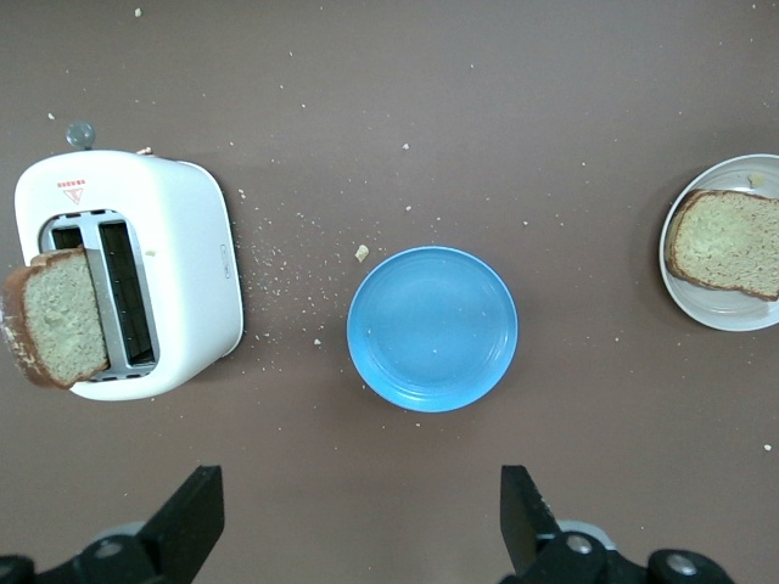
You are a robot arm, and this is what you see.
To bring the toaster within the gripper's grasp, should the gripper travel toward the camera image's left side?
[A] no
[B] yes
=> [B] yes
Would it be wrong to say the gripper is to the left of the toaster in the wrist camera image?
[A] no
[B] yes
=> [B] yes
